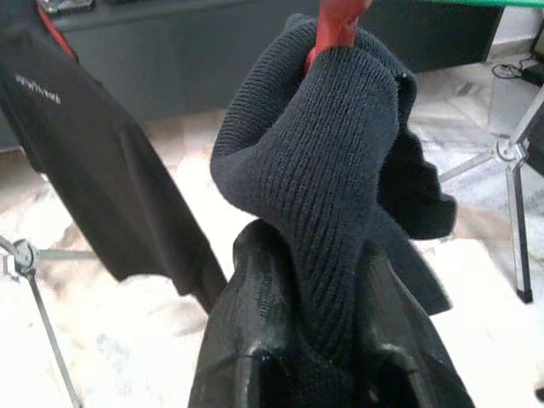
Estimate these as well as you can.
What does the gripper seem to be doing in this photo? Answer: It seems to be handling a piece of dark ribbed fabric that is hanging up.
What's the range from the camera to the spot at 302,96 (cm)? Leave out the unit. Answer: 7.2
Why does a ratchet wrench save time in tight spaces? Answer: It can turn a bolt with short back-and-forth swings without being lifted off and refitted each time.
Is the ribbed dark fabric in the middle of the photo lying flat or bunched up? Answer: bunched up
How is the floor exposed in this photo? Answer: Much of the floor is overexposed and looks washed out to white.
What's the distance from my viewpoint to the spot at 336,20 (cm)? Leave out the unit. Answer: 7.4
